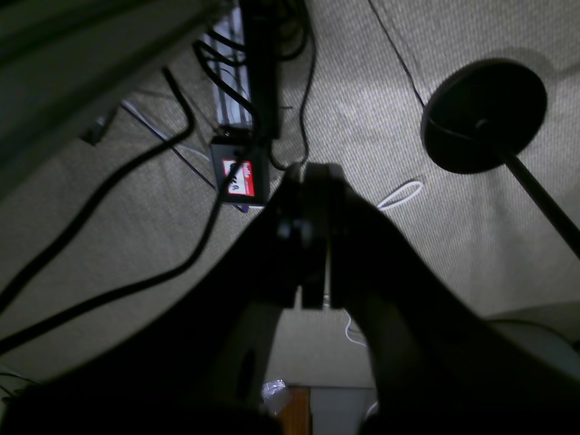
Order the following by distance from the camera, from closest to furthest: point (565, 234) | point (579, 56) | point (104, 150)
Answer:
point (565, 234), point (579, 56), point (104, 150)

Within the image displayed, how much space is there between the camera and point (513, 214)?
74.2cm

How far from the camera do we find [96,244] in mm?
915

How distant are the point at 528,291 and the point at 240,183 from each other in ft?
2.938

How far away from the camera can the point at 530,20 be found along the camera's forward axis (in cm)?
48.9

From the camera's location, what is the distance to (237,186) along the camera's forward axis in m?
0.651

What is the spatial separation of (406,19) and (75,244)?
3.071ft

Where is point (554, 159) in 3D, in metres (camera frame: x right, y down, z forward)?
(0.550, -0.120, 0.639)

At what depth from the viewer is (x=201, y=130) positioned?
670 millimetres

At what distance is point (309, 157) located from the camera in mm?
692

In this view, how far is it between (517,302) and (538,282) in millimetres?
102

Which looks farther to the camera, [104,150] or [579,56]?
[104,150]

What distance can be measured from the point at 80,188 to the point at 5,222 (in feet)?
0.840

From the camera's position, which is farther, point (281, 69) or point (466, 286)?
point (466, 286)

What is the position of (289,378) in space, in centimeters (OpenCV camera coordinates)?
(-0.1, 67.4, 139.1)

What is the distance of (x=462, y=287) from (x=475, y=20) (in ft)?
2.310

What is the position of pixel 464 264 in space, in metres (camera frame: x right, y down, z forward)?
(0.477, 0.130, 0.866)

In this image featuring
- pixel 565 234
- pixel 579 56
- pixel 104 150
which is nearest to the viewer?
pixel 565 234

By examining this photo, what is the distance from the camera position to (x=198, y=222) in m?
0.832

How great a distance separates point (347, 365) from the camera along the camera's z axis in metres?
1.289

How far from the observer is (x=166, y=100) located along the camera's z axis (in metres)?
0.640

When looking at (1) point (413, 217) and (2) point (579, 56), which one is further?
(1) point (413, 217)

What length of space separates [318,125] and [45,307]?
1.046 metres
